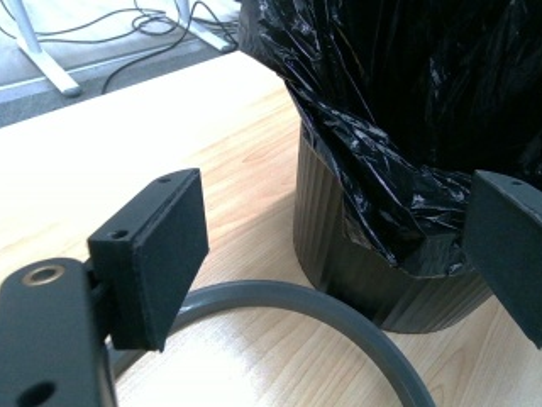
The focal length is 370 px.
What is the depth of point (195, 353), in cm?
27.1
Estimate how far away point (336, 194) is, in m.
0.241
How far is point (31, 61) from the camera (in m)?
1.580
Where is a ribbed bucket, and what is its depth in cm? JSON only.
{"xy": [410, 306], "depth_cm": 26.8}
